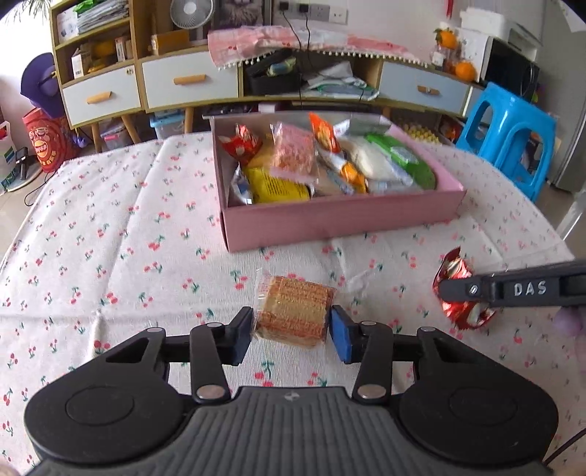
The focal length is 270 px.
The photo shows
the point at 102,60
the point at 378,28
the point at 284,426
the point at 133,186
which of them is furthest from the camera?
the point at 378,28

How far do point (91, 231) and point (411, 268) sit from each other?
317 mm

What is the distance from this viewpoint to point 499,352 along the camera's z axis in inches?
6.50

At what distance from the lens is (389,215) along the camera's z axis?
0.235 meters

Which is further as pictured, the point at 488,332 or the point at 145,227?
the point at 145,227

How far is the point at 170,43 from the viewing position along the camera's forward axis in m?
0.695

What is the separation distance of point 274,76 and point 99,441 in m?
1.027

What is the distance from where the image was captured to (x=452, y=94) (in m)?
0.922

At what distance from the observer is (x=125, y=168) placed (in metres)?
0.310

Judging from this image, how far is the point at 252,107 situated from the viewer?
3.139 ft

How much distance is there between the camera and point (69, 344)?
0.149 m

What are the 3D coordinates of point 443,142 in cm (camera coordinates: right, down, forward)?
(82.0, -56.9, 121.4)

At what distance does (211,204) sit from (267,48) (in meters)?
0.823

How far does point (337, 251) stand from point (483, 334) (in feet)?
0.488

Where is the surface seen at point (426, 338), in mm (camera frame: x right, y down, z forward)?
(49, 32, 85)

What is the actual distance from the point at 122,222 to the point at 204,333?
213 millimetres

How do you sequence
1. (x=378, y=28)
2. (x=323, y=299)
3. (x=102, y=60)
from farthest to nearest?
(x=378, y=28) → (x=102, y=60) → (x=323, y=299)

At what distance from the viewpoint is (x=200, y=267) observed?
209 millimetres

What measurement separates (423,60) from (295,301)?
1208mm

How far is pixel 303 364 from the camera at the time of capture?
0.162m

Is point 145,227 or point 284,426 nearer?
point 284,426

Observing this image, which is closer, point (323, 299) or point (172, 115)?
point (323, 299)

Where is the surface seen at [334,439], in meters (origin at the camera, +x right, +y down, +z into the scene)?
(0.009, 0.038, 0.045)
